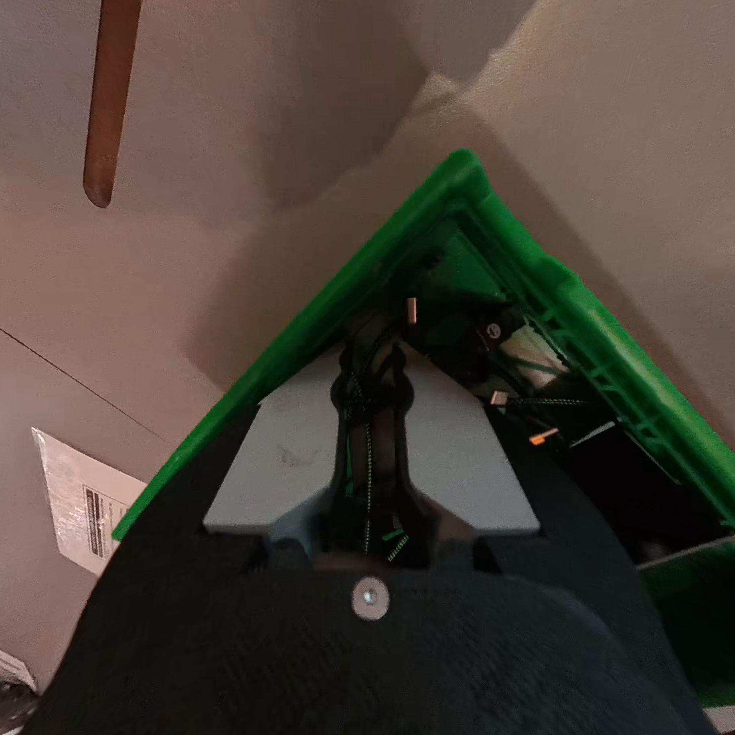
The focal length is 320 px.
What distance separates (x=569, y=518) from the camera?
64 millimetres

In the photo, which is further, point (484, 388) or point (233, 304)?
point (233, 304)

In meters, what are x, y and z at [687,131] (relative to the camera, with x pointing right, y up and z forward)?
(0.125, 0.092, 0.125)

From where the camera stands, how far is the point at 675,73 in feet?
0.394

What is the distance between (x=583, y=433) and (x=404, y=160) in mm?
171

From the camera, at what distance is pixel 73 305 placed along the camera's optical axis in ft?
0.806

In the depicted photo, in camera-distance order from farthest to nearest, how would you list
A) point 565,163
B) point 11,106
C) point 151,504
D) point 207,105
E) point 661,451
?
point 11,106 > point 207,105 > point 565,163 > point 661,451 > point 151,504

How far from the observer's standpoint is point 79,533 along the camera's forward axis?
0.384 meters

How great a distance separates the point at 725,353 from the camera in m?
0.149

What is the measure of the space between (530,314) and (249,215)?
157 millimetres

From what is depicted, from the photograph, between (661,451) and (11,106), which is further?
(11,106)

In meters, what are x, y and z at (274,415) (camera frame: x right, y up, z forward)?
(-0.026, -0.013, 0.091)

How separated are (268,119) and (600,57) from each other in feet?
0.474

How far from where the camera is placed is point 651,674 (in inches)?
1.72

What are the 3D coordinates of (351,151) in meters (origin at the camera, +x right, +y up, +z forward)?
(-0.007, 0.105, 0.159)

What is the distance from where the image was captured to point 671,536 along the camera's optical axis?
11.3 cm

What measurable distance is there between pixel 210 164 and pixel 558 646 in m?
0.230

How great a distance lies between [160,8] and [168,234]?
3.99 inches

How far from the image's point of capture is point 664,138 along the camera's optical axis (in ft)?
0.419

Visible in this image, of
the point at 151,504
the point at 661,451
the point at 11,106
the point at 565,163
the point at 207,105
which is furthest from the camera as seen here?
the point at 11,106

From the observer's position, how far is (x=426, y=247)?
13.2cm

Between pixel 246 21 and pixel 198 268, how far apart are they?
0.121 m
